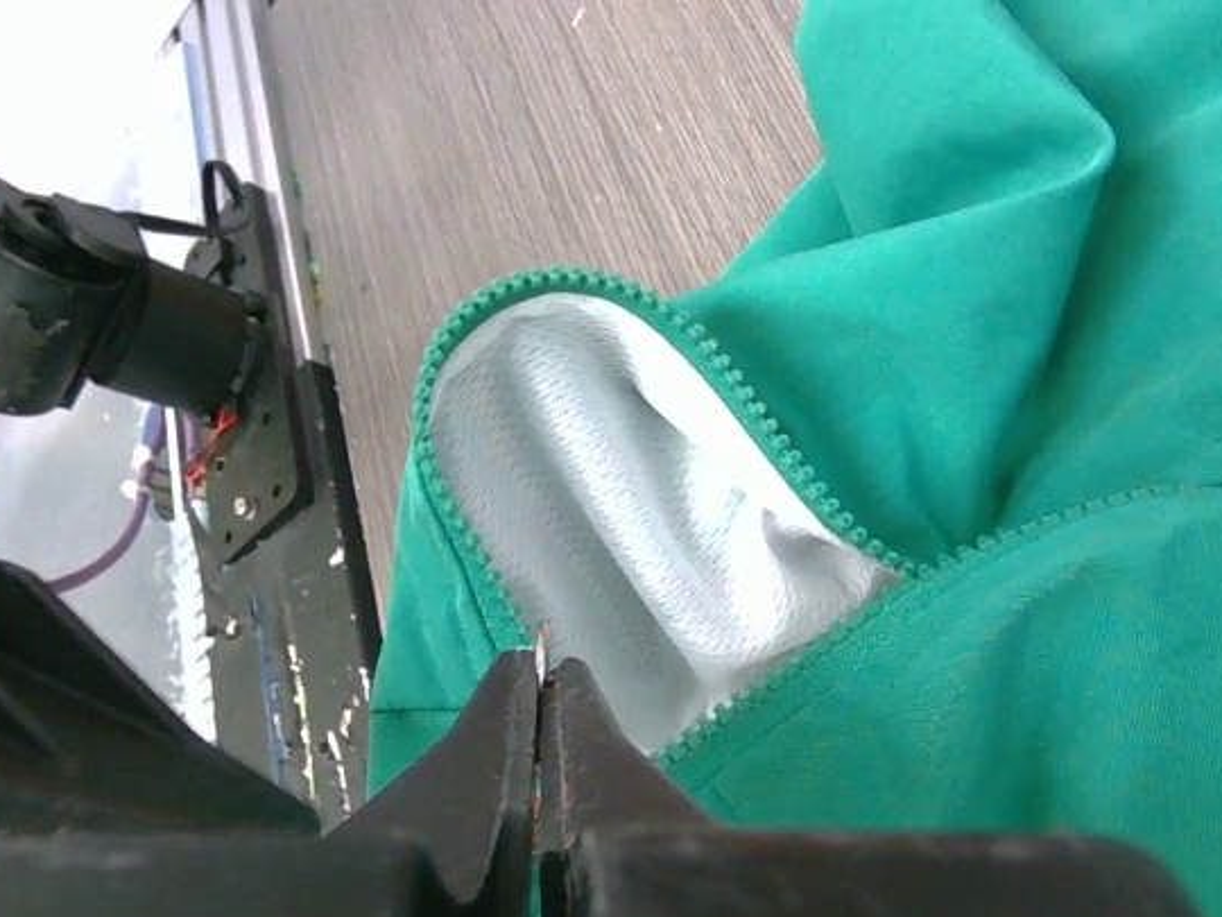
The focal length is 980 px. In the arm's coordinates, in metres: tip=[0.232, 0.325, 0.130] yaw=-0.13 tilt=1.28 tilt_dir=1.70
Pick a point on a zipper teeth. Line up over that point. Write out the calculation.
Zipper teeth: at (571, 284)
Where the gripper would land: (859, 744)
Offset right in the image ≈ 0.007 m, ignoring height (the point only appears left of the landing spot because of the viewpoint)
Offset up in the image ≈ 0.065 m
Image right, in the arm's axes = (cos(yaw), sin(yaw)) = (cos(-0.13), sin(-0.13)) = (0.992, -0.130)
Image up, in the arm's axes = (-sin(yaw), cos(yaw)) = (0.130, 0.992)
Move = offset right × image right + offset up × image up = 0.007 × (0.992, -0.130) + 0.065 × (0.130, 0.992) = (0.015, 0.064) m
New position = tip + move = (0.232, 0.325) + (0.015, 0.064) = (0.247, 0.389) m
Length of the move = √(0.015² + 0.064²) = 0.066 m
Lined up to begin with (within 0.02 m)? 0.066 ≥ 0.02, so no
